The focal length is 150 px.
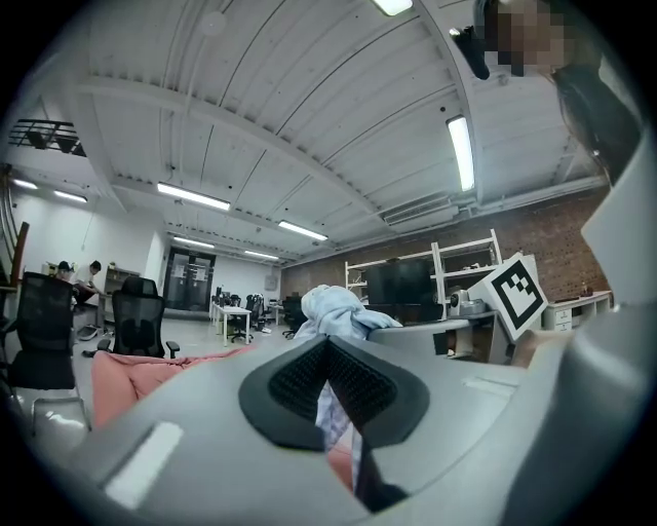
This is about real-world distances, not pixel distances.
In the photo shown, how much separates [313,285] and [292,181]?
3.518m

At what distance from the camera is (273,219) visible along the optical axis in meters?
3.599

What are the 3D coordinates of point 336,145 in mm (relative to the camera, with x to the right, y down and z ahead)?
(107, -1488, 1752)

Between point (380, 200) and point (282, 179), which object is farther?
point (380, 200)

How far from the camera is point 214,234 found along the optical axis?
13.816 ft

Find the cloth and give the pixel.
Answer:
(338, 410)

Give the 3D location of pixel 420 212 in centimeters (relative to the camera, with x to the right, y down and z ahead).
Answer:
(184.4, -94.4, 275.7)

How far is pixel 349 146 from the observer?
5.764 ft

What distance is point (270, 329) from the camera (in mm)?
4466

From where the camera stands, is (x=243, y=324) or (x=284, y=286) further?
(x=284, y=286)

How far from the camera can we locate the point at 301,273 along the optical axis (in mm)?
5246

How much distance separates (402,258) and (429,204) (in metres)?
1.182

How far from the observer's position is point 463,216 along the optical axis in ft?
8.280

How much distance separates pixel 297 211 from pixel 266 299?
334.3 cm

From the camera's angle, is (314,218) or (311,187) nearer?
(311,187)

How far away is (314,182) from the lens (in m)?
2.431

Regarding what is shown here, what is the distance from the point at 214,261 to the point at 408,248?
633.3 cm

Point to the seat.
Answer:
(124,375)

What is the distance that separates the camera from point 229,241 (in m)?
4.527
